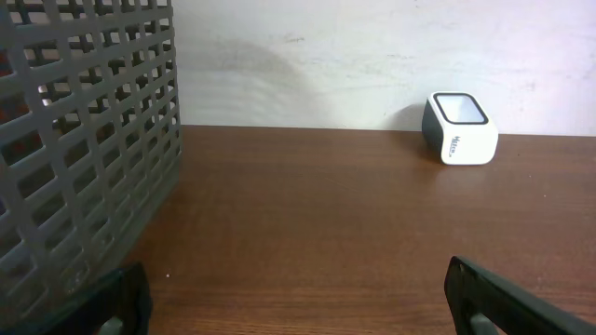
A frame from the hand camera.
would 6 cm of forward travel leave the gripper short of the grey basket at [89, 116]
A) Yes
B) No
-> A) Yes
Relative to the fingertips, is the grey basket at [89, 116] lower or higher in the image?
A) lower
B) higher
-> B) higher
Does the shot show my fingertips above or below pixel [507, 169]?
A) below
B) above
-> A) below
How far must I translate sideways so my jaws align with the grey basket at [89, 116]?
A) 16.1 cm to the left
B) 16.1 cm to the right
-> A) 16.1 cm to the left
